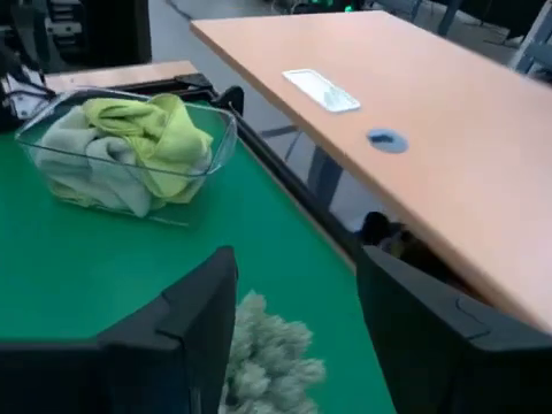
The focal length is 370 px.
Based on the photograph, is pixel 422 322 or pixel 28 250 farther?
pixel 28 250

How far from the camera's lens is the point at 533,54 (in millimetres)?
2561

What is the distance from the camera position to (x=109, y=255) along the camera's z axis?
43.7cm

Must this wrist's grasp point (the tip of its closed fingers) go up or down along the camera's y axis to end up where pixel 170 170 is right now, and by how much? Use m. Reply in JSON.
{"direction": "up", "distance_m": 0.062}

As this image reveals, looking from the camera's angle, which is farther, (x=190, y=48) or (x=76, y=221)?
(x=190, y=48)

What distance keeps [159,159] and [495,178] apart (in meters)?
0.56

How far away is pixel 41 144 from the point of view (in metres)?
0.42

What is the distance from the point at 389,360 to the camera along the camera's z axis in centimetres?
8.8

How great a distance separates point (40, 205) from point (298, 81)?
1.890 feet

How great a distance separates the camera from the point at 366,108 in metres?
0.78

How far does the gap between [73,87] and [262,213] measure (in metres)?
0.47

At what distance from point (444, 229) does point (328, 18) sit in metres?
0.93

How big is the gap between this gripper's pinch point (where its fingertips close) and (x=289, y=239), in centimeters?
39.5

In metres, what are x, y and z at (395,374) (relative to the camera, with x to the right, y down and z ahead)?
(0.027, 0.038, 0.085)

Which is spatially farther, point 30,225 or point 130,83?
point 130,83

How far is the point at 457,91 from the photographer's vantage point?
0.92m

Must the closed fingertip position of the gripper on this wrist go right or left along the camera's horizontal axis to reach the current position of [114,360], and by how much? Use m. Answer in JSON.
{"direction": "left", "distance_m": 0.023}

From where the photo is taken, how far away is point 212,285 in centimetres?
7.7

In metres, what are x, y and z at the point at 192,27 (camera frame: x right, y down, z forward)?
(-0.231, -0.497, 1.012)

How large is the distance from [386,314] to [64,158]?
445mm

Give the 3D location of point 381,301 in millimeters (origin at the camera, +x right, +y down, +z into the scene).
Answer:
(25, 23, 91)

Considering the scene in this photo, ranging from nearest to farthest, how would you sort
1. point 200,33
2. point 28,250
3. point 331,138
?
point 28,250 → point 331,138 → point 200,33

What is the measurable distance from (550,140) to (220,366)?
93.7cm

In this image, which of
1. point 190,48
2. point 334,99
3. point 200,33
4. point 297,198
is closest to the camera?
point 297,198

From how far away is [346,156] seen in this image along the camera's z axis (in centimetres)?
64.1

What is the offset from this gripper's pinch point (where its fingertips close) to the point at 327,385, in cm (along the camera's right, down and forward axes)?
(4.4, 15.9, 25.9)

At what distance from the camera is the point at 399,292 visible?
8.1cm
